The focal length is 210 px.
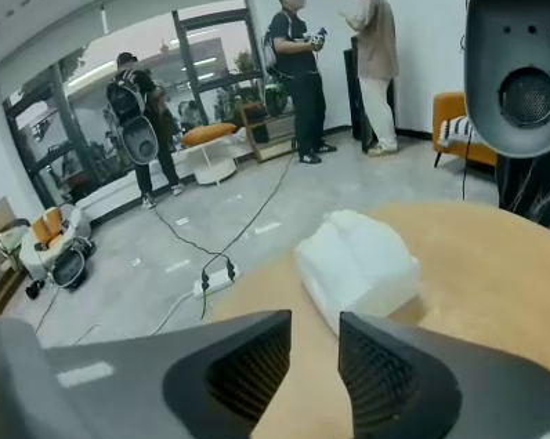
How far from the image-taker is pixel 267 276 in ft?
0.841

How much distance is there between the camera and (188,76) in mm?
2234

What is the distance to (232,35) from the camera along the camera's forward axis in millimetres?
2120

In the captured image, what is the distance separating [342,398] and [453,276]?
157 millimetres

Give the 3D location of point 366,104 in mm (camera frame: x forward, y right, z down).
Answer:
(1433, 712, -937)

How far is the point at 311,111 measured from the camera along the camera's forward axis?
5.643 ft

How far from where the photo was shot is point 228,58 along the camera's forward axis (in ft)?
7.431

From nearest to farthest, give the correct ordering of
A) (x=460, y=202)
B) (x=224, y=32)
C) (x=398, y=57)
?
(x=460, y=202), (x=398, y=57), (x=224, y=32)

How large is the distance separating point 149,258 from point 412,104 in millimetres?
2623

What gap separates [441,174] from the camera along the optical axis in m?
1.091

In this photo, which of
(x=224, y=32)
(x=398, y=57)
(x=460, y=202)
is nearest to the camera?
(x=460, y=202)

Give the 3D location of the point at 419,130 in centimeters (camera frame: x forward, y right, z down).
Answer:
(171.9, 145.8, -93.0)

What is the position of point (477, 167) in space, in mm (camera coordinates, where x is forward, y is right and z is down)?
(1013, 1388, -360)

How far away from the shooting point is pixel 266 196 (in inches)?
60.77

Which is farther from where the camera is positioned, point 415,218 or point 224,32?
point 224,32

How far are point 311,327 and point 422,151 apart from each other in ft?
6.299

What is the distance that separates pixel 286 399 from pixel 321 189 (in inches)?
52.63

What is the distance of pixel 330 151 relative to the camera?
2.057 meters

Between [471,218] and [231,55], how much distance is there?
3.031 meters

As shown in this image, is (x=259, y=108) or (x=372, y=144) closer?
(x=372, y=144)

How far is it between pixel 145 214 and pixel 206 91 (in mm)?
1633

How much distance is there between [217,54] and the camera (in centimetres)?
220.0

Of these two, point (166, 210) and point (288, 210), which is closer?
point (288, 210)
